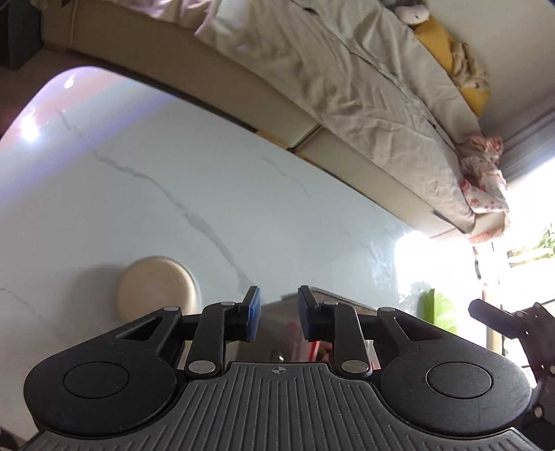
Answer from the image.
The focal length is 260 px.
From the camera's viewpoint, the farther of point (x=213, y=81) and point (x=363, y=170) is point (x=363, y=170).
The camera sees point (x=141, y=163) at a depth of 34 cm.
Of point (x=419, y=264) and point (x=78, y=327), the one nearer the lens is point (x=78, y=327).
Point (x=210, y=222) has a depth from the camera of 37 cm.
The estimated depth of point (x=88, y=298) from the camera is 24 cm.
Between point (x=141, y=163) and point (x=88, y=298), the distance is 20 cm.
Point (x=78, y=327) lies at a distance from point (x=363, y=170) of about 107 cm.
